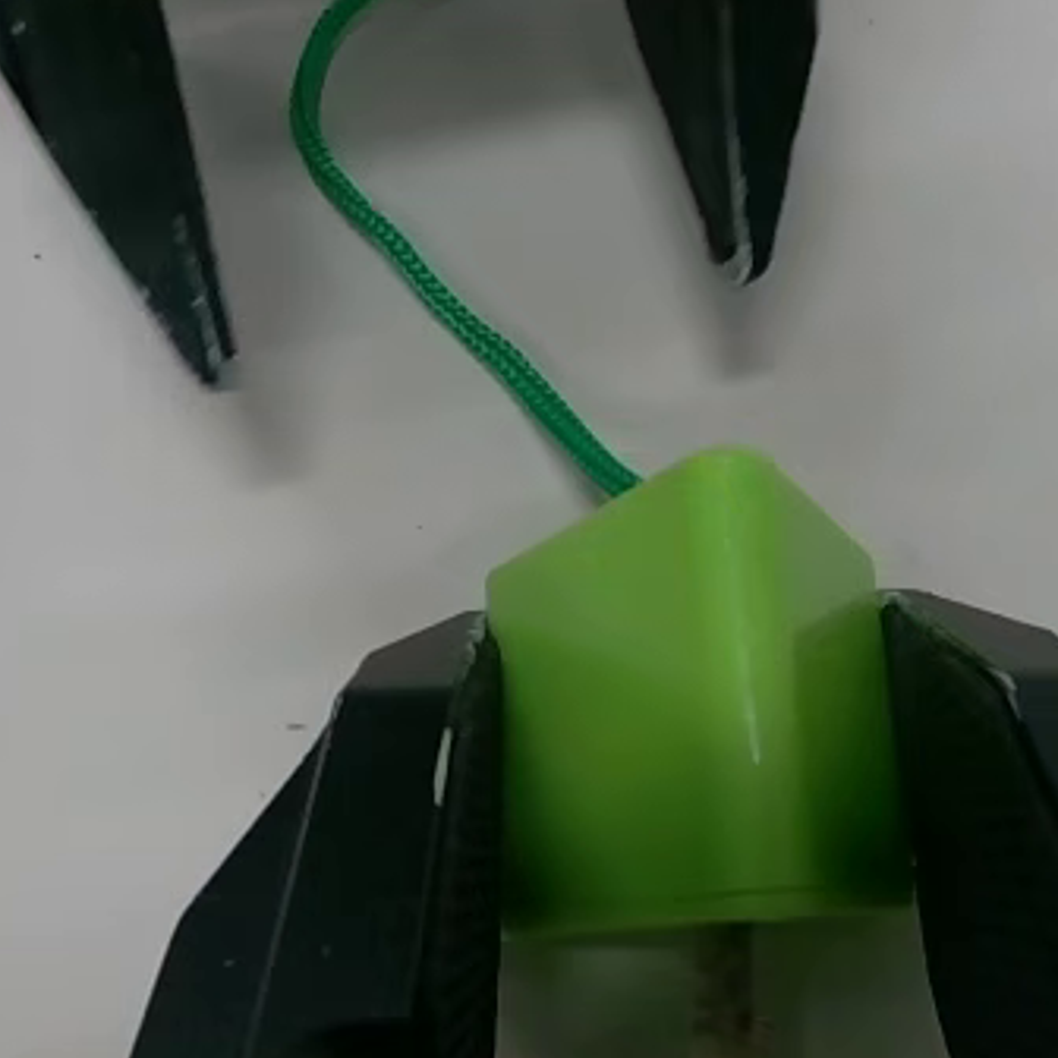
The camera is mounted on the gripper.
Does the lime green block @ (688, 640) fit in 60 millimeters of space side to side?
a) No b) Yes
b
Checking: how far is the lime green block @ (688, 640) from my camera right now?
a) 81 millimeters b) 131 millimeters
a
